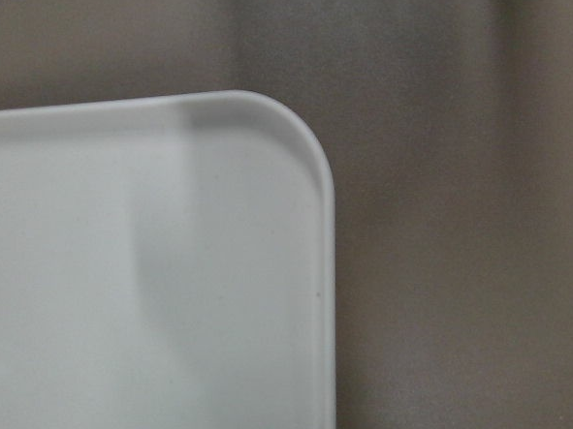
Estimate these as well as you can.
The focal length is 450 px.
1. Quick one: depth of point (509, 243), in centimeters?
Looks like 21.2 cm.
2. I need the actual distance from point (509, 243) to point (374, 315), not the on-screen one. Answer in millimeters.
The distance is about 73 mm.
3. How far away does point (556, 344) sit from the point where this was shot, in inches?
I'd estimate 8.4 in.
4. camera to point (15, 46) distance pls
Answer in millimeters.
Close to 228 mm.
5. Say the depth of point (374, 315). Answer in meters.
The camera is 0.220 m from point (374, 315).
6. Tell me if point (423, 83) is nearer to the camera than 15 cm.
no
